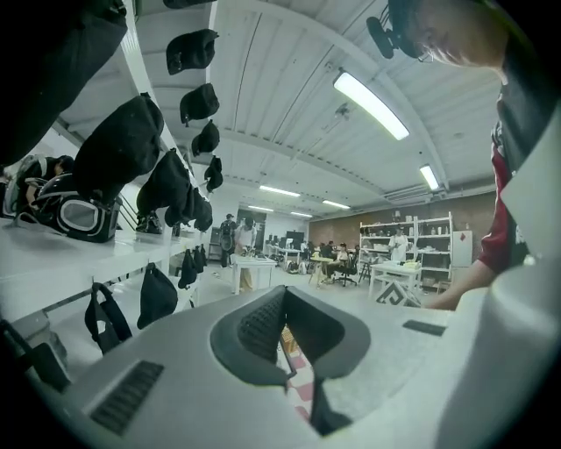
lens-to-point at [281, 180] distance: 12.6 feet
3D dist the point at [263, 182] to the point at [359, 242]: 12.7 feet
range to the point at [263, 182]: 13.6 feet
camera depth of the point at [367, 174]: 9.5 feet
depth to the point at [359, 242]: 13.8 feet
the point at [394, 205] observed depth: 11.7 feet
